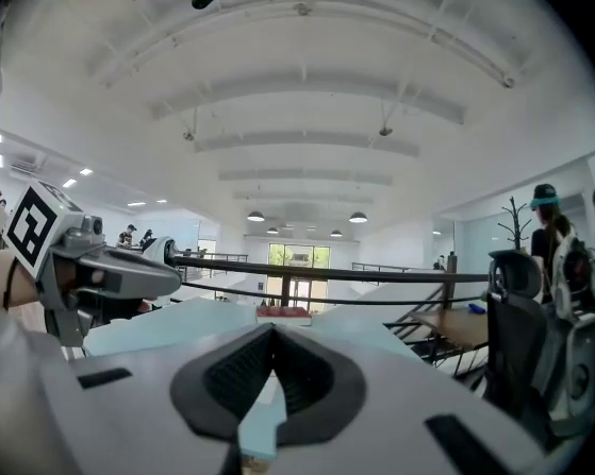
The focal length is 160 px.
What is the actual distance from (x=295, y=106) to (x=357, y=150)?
6.127 feet

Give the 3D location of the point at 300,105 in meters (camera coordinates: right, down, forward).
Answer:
(0.111, -2.400, 2.508)

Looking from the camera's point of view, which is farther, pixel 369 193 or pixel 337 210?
pixel 337 210

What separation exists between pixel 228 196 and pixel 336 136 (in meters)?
4.125

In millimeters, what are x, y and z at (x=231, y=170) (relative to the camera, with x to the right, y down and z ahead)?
(-2014, -2125, 4593)

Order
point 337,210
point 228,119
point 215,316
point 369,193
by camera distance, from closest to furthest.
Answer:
1. point 215,316
2. point 228,119
3. point 369,193
4. point 337,210

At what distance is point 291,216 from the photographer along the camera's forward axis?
255.13 inches

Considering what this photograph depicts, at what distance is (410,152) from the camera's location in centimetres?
336.0

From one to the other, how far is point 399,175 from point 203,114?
211.74 inches

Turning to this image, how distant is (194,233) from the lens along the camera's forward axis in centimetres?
503.5

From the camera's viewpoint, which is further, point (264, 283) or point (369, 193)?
point (264, 283)

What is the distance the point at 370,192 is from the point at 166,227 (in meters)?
7.484

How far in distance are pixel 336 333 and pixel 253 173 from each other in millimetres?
4931

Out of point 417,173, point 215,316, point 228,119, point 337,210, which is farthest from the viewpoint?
point 337,210

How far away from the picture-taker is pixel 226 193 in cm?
534.9

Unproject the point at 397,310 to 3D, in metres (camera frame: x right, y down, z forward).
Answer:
(1.841, 1.293, 2.548)

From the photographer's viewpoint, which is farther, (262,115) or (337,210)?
(337,210)

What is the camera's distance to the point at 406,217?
4.284 metres

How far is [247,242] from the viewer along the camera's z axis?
6.504m

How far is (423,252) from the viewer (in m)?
3.711

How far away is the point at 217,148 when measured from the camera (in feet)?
10.872

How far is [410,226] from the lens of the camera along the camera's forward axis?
4229 millimetres

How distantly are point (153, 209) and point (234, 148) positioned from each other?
4.105 metres
